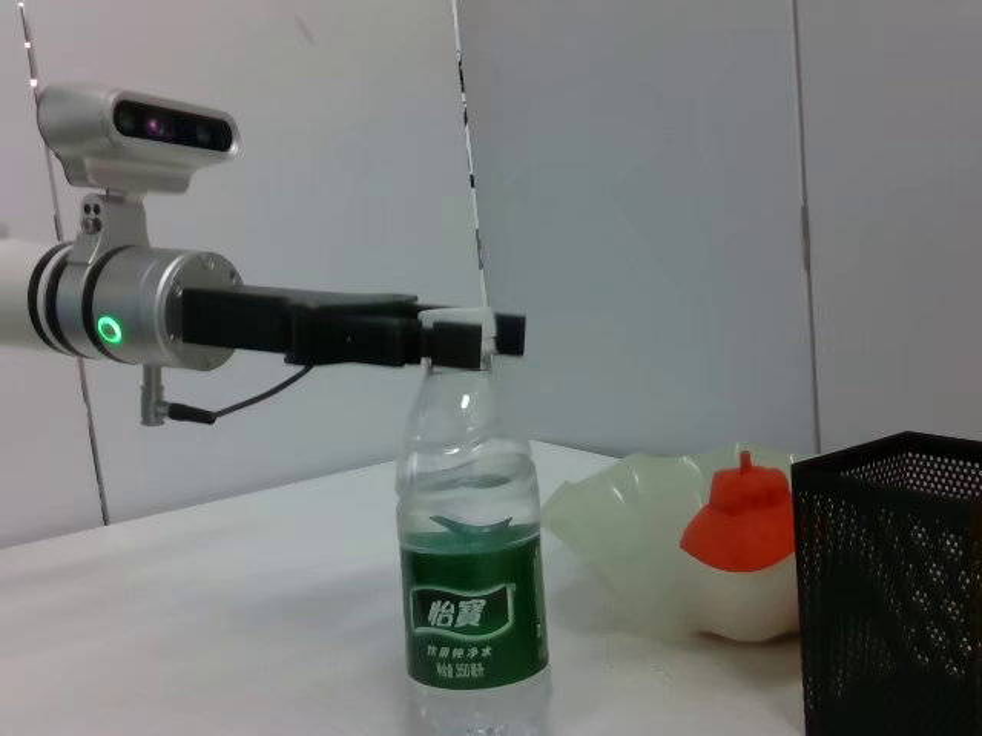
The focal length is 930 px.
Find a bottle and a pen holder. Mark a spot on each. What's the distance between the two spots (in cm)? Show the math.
Bottle: at (468, 486), depth ≈ 36.3 cm
Pen holder: at (887, 509), depth ≈ 31.7 cm
Offset in the image plane ≈ 14.4 cm
Depth offset = 36.3 − 31.7 = 4.6 cm
Total distance = √(offset in the image plane² + depth offset²) = √(14.4² + 4.6²) = 15.1 cm
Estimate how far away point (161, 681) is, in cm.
48.3
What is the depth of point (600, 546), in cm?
52.1
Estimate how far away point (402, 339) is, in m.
0.372
